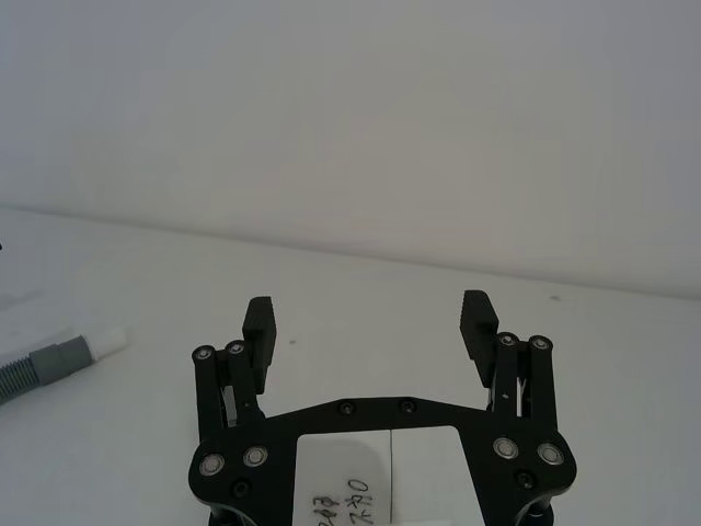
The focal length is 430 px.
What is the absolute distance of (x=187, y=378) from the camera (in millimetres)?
329

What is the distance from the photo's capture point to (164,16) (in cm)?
41.6

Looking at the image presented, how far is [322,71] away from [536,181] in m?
0.234

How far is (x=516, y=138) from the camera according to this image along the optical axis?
0.405 meters

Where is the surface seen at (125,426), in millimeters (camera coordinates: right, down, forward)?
(-156, 113, 293)

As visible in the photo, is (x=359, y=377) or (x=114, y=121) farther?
(x=114, y=121)

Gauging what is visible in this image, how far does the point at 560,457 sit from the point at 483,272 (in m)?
0.383

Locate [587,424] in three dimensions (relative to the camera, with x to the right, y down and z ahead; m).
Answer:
(0.172, 0.119, 0.312)

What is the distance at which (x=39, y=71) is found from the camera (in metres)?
0.469

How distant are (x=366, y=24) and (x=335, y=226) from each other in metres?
0.211

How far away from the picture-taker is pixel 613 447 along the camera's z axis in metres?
0.297

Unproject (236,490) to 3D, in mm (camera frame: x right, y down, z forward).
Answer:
(-28, 55, 102)

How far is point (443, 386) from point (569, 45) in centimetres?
30.1

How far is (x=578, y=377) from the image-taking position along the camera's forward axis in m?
0.349

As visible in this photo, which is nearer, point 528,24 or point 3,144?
point 528,24

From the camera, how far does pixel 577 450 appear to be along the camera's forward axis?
0.965 ft

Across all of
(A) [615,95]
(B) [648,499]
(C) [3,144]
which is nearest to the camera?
(B) [648,499]

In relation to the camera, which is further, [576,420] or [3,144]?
[3,144]

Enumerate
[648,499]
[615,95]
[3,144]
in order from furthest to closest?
[3,144] > [615,95] > [648,499]

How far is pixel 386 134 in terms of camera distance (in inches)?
16.98

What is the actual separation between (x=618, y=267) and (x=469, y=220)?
0.164 m

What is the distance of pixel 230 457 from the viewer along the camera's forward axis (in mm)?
108

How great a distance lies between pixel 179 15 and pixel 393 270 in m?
0.330
